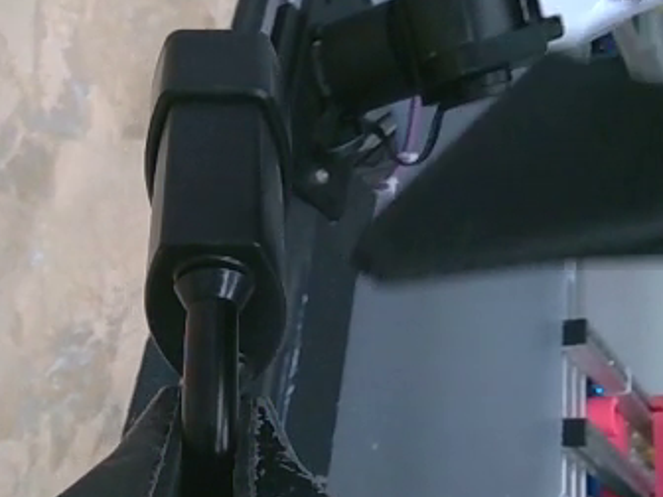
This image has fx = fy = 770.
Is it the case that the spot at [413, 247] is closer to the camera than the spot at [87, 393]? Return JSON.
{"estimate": true}

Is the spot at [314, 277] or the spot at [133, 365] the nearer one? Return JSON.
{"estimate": "spot at [133, 365]"}

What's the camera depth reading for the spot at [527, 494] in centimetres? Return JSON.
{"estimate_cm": 69.6}

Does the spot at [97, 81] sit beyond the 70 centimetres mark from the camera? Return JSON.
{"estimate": false}

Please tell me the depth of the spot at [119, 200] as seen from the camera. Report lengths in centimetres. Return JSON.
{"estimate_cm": 35.9}

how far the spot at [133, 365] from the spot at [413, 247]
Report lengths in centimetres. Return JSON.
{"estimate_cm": 22.1}

